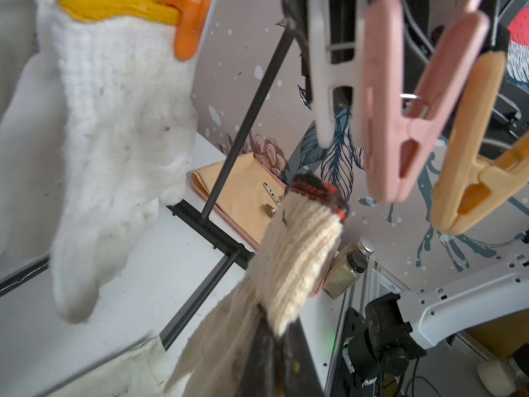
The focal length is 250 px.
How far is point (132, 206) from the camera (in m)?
0.150
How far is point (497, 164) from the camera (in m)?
0.089
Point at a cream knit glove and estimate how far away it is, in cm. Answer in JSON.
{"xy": [128, 85], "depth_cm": 11.4}
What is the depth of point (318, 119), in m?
0.096
